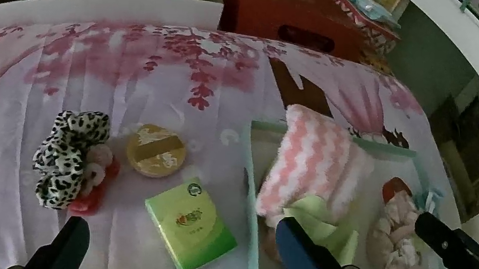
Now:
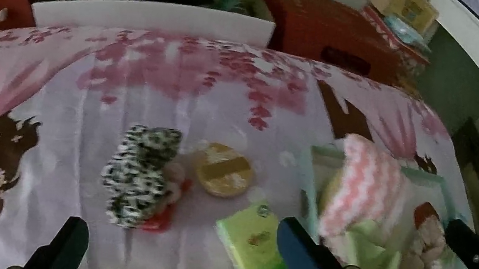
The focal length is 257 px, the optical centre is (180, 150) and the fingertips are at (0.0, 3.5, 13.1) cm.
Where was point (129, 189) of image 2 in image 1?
[52, 171]
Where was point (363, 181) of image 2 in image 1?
[301, 152]
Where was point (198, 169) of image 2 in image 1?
[128, 150]
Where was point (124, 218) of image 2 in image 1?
[48, 200]
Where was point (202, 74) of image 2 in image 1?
[144, 59]
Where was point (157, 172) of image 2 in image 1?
[76, 153]
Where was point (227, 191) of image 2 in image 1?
[158, 170]
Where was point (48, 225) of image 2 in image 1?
out of view
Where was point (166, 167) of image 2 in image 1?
[91, 149]
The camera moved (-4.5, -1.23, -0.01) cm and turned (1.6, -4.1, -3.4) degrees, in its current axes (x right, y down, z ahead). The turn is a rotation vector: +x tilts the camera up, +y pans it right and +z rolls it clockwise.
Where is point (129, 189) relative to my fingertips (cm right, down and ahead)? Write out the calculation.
Match in image 1: (52, 171)
Lens distortion: too large to triangulate
Depth by eye ≈ 17.2 cm
Right of the camera = (x − centre x) × depth ÷ focal length = (129 − 180) × 17.2 ÷ 257 = -3.4 cm
Down from the camera = (y − centre y) × depth ÷ focal length = (189 − 150) × 17.2 ÷ 257 = 2.6 cm
From the fingertips = (right, down, depth) − fingertips = (-3.4, 2.6, 17.2) − (0.0, 3.5, 13.1) = (-3.4, -0.9, 4.1) cm
If I closed now, would that point be between the fingertips? no
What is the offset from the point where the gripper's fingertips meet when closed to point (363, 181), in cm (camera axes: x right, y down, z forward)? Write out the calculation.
Match in image 1: (301, 152)
Lens distortion: too large to triangulate
Depth by eye ≈ 15.9 cm
Right of the camera ≈ 14.0 cm
Down from the camera ≈ 2.3 cm
From the fingertips = (right, down, depth) − fingertips = (14.0, 2.3, 15.9) − (0.0, 3.5, 13.1) = (14.0, -1.2, 2.8) cm
If I closed now, would that point be between the fingertips? no
